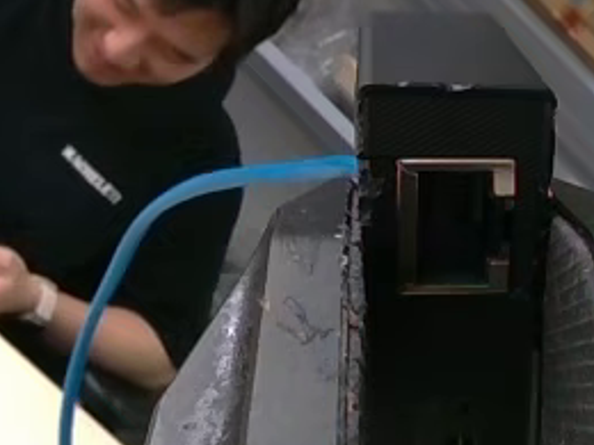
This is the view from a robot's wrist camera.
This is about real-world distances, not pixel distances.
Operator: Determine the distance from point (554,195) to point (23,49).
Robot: 96 centimeters
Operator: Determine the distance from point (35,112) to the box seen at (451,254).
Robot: 95 centimeters
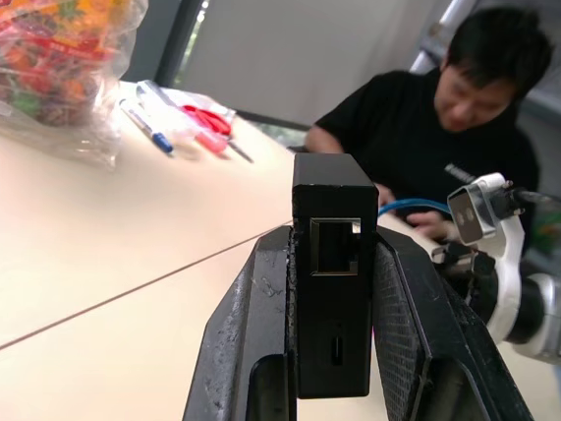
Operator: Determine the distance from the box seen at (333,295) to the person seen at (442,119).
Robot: 87 centimeters
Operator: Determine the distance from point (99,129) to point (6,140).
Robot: 8 centimeters
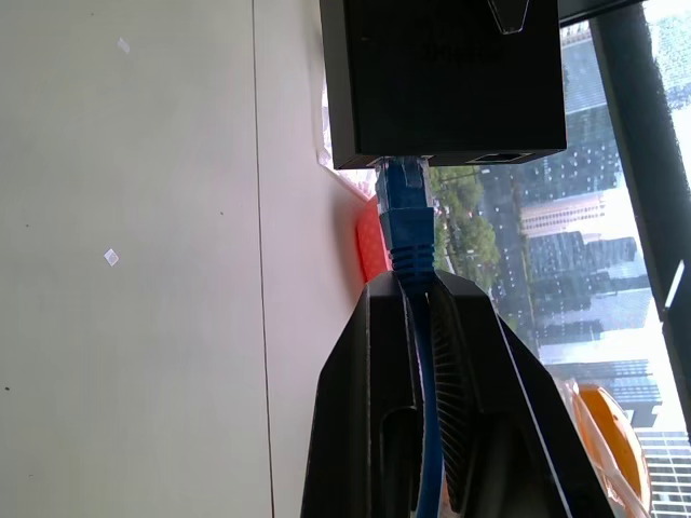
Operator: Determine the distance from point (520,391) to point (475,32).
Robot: 7 centimeters
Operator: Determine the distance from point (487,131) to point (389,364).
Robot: 5 centimeters
